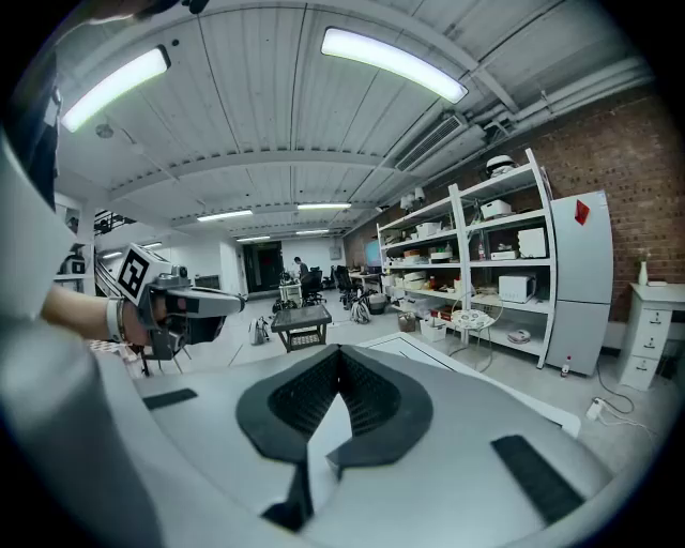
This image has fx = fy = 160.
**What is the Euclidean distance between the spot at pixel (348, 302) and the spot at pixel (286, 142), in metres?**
roughly 3.513 m

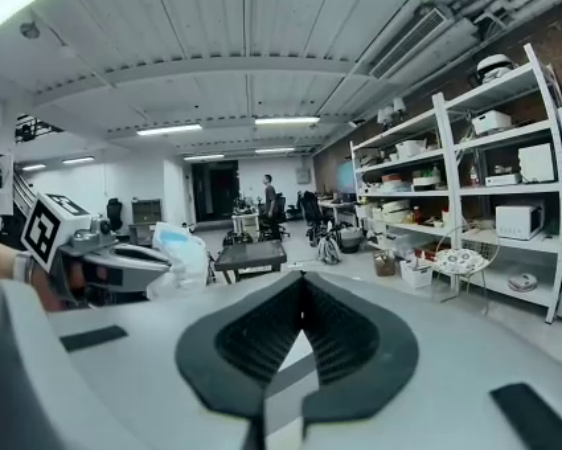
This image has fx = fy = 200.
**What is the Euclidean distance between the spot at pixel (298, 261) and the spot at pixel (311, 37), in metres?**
roughly 3.249 m

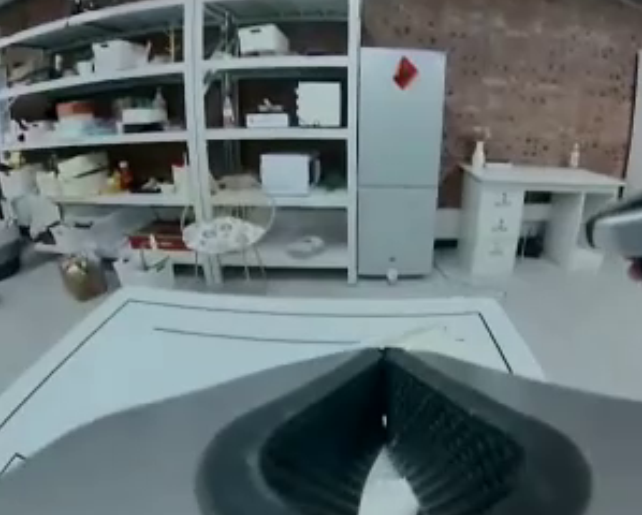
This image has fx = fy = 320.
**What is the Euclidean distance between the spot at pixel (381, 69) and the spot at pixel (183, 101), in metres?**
roughly 1.594 m

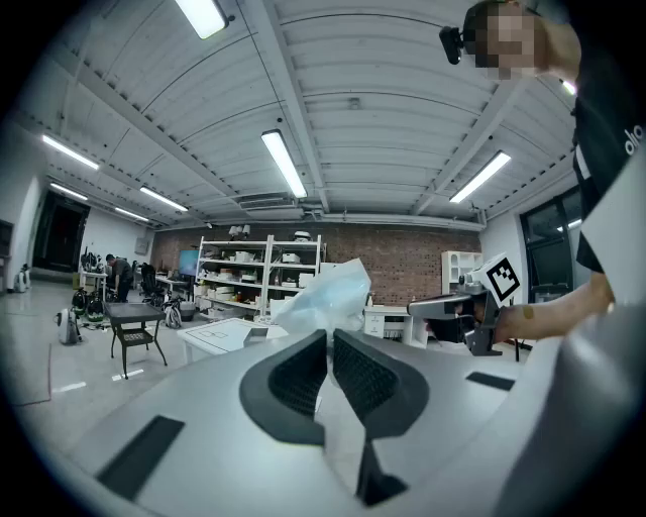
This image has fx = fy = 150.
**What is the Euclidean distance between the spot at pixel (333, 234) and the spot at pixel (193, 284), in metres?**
roughly 3.966 m

